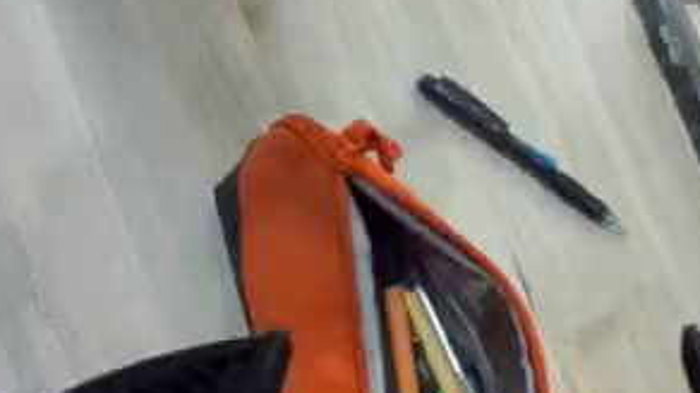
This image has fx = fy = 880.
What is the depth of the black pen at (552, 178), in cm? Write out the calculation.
Physical size ≈ 14.3 cm
Opposite edges: (424, 78), (625, 234)
Size in pixels = √((625 - 424)² + (234 - 78)²) = 254 px
Depth = focal length · physical size / size in pixels = 880 · 14.3 / 254 = 49.5 cm
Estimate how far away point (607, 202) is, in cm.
50.6
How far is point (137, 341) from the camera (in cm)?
41.6
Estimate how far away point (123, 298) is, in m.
0.417
